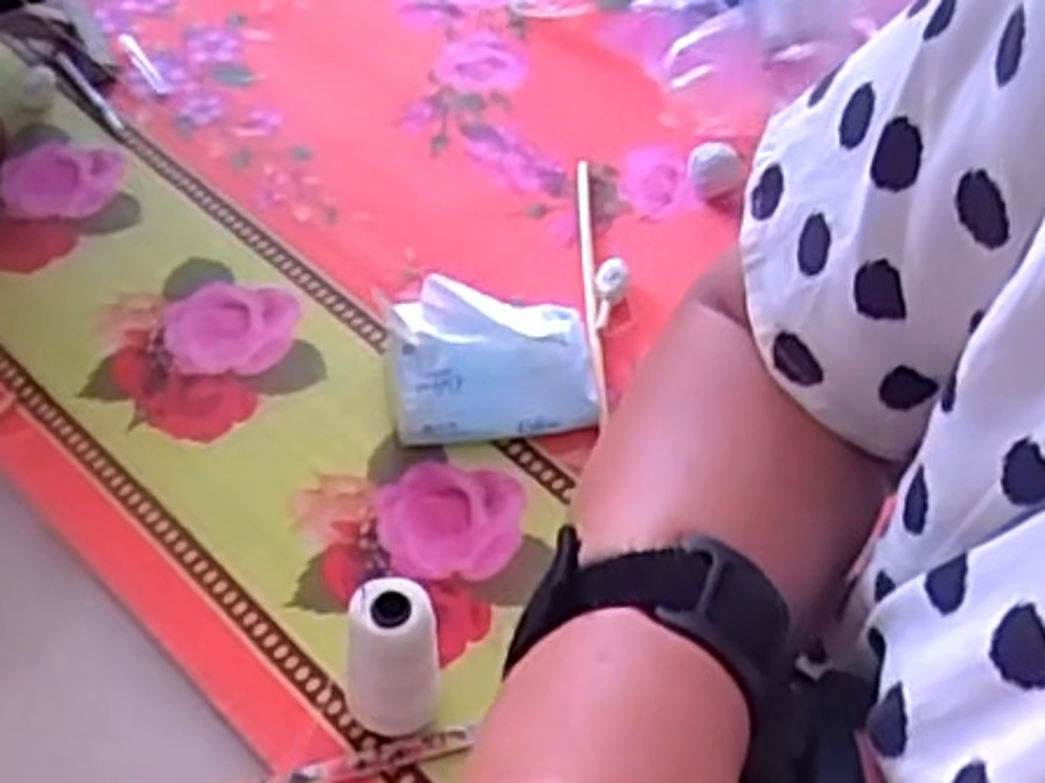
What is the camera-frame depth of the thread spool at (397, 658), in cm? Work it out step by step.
Opposite edges: (392, 576), (391, 739)
Actual size parallel to the image plane ≈ 9.4 cm
Size in pixels = √((392 − 391)² + (739 − 576)²) = 163 px
Focal length ≈ 1340 px
Depth = focal length × actual size ÷ size in pixels = 1340 × 9.4 ÷ 163 = 77.3 cm
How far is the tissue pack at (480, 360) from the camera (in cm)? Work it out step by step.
Opposite edges: (387, 360), (591, 360)
Actual size parallel to the image plane ≈ 14.5 cm
Size in pixels = 591 − 387 = 204 px
Depth = focal length × actual size ÷ size in pixels = 1340 × 14.5 ÷ 204 = 95.2 cm
